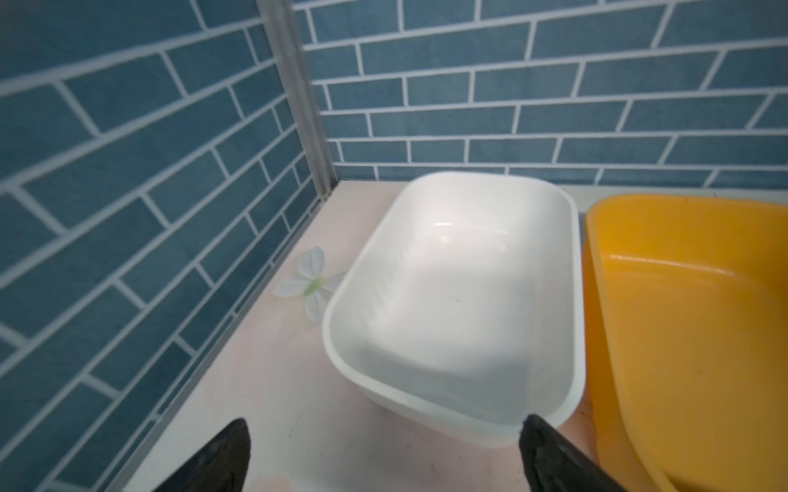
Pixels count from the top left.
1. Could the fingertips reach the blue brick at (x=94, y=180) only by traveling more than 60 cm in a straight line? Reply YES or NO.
NO.
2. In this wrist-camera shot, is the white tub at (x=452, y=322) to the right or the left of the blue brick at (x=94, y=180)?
right
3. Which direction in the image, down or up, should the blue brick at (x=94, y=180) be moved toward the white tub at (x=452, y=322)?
down
